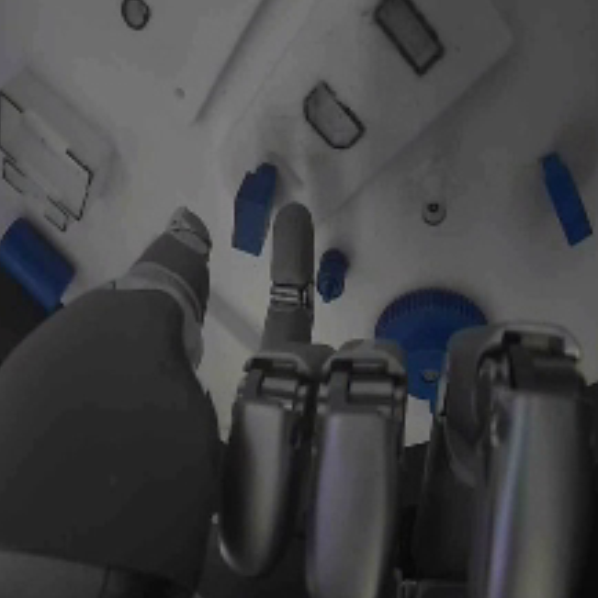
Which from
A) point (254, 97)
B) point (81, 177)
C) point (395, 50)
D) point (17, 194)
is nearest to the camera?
point (395, 50)

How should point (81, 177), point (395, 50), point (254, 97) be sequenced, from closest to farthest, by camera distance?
point (395, 50) → point (254, 97) → point (81, 177)

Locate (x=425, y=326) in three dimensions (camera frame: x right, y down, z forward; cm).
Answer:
(6.0, 1.0, 17.5)

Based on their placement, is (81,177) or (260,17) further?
(81,177)

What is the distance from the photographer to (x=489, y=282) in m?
0.165

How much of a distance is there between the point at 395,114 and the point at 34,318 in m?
0.383

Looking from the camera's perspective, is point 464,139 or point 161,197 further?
point 161,197

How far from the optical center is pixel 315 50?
0.120m

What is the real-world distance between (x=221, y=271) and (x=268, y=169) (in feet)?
0.238

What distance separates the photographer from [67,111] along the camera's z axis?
15.8cm

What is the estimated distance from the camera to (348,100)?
0.128 m

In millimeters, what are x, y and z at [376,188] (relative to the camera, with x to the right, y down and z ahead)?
(33, -36, 155)

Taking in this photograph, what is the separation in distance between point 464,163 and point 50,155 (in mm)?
195

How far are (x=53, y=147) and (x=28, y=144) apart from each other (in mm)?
20

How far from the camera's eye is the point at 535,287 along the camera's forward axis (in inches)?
6.25

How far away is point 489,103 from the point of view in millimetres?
122

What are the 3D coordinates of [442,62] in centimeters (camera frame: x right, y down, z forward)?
(4.9, -6.1, 11.2)

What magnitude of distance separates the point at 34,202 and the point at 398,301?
0.737 feet

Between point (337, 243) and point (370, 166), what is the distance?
0.041 meters

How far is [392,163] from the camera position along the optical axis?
5.74 inches

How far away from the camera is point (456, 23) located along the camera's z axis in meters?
0.104

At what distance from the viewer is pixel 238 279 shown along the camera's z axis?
20.7cm

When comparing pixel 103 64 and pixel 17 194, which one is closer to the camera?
pixel 103 64
